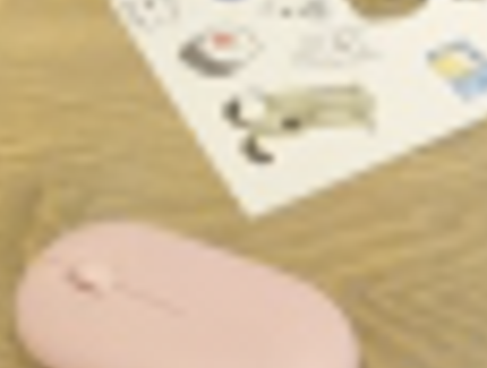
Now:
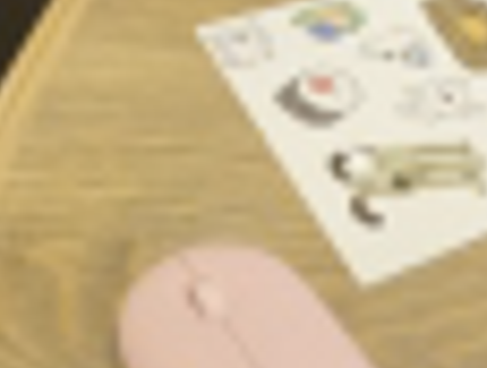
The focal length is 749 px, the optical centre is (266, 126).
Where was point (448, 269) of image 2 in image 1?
[334, 200]
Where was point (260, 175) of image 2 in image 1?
[161, 123]
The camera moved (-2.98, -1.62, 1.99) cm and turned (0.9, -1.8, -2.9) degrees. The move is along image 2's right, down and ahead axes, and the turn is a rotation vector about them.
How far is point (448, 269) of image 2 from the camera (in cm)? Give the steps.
Same point in image 1: (334, 200)
Lens distortion: too large to triangulate
Depth by eye ≈ 24.0 cm
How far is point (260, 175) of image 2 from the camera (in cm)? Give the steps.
Same point in image 1: (161, 123)
Lens distortion: small
Without the rotation = (161, 123) rotated by (-0.9, 1.8, 2.9) degrees = (185, 130)
Parallax in x = 185 − 260 = -75 px
Pixels from centre = 185 − 266 = -81 px
Depth = (focal length × move right − pixels from centre × move ahead) / parallax = (749 × (-2.98) − (-81) × 1.99) / (-75) = (-2232.02 − (-161.19)) / (-75) = -2070.83 / (-75) = 27.6 cm
